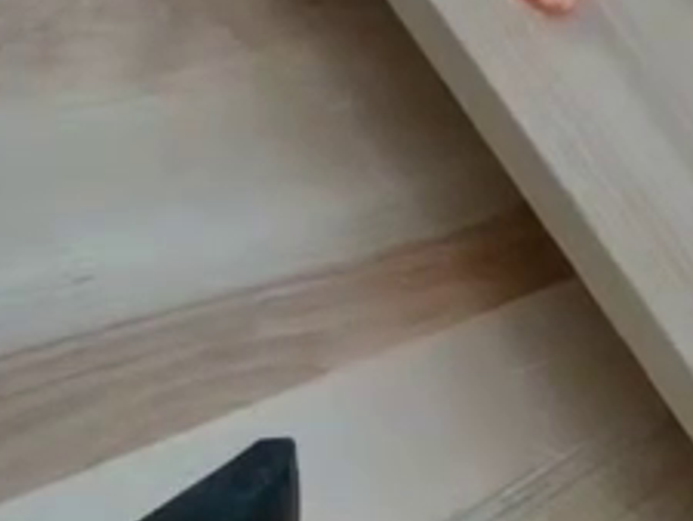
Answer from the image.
How far from the camera would you say the spot at pixel (66,275) is, in centimetres? Round it.
23 centimetres
I'm trying to tell which is farther from the camera, the spot at pixel (414,97) or the spot at pixel (137,519).
the spot at pixel (414,97)
How much distance lies between the spot at pixel (568,183) and the spot at pixel (543,81), point to point, in centimetres? Round it.
4 centimetres
